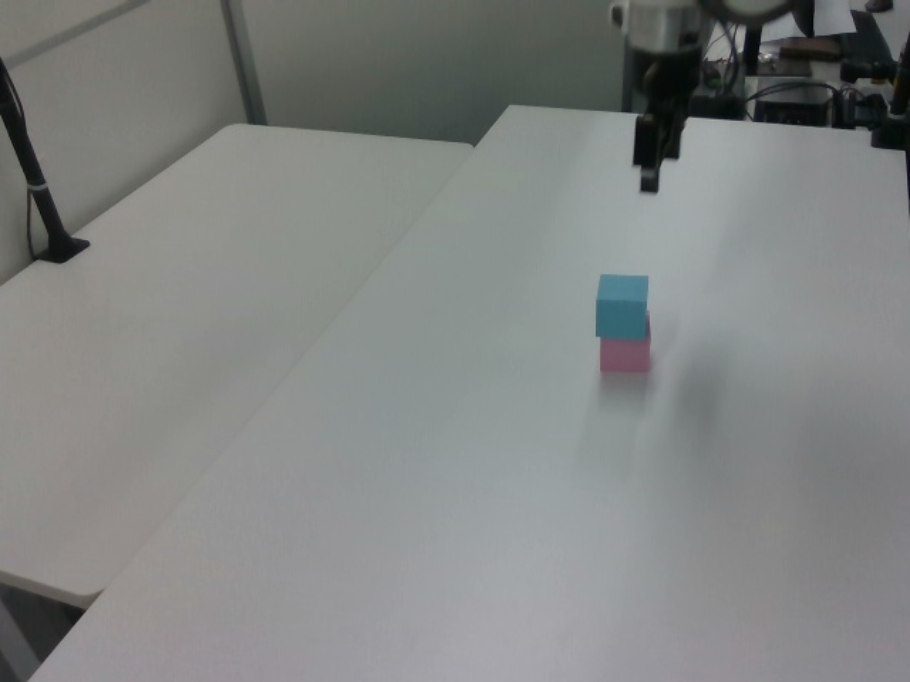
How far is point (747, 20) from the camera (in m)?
0.810
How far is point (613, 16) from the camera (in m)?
1.005
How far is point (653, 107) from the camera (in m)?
0.977
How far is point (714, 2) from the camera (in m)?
0.809
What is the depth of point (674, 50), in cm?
92.5
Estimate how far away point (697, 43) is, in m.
0.928
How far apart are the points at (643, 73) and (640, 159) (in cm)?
9.5
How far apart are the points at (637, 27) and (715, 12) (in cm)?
12.4
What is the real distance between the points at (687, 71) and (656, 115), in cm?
5.6
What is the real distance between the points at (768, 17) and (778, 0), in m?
0.021
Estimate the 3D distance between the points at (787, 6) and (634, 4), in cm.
17.9
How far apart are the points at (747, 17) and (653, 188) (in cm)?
25.1
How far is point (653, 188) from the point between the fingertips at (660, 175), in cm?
5.4
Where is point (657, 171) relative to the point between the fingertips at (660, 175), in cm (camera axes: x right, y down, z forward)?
-1.7, 0.6, -5.7
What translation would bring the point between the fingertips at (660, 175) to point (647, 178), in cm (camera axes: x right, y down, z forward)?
-2.8, 1.4, -5.4
